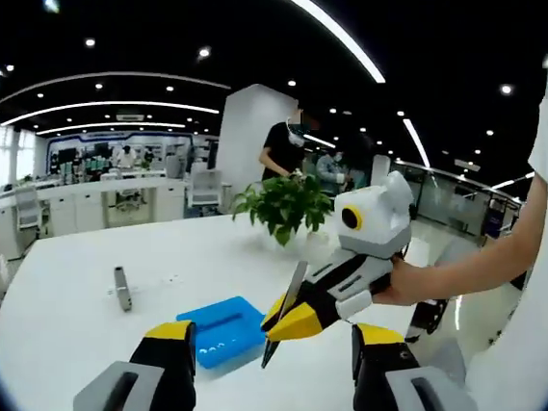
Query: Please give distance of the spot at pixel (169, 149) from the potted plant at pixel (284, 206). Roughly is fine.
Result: 210 inches.
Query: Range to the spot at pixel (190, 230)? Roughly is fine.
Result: 37 inches.
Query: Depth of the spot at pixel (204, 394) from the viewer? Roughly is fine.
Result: 8 inches.
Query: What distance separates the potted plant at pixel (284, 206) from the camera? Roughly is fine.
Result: 28 inches.
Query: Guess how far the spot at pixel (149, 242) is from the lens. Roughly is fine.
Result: 29 inches.
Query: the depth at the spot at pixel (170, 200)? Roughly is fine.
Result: 97 inches.
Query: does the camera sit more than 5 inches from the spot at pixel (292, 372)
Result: Yes.
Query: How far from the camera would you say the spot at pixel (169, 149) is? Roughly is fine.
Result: 193 inches.
